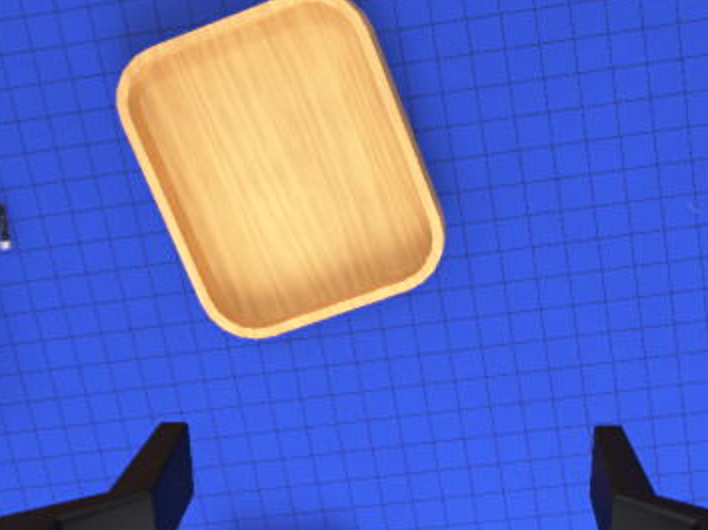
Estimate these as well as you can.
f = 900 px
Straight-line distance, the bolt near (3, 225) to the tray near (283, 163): 13.9 cm.
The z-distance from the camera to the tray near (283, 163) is 42.1 cm.
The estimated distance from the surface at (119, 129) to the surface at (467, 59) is 16.5 cm.
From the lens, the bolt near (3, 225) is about 45.2 cm away.
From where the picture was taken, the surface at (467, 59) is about 39.6 cm away.
